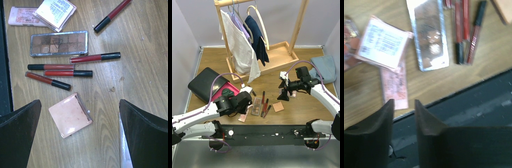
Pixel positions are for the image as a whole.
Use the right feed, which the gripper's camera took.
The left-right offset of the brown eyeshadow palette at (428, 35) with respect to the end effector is 0.037 m right.
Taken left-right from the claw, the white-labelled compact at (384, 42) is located 0.032 m left.
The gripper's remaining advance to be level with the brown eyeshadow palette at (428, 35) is 0.127 m.
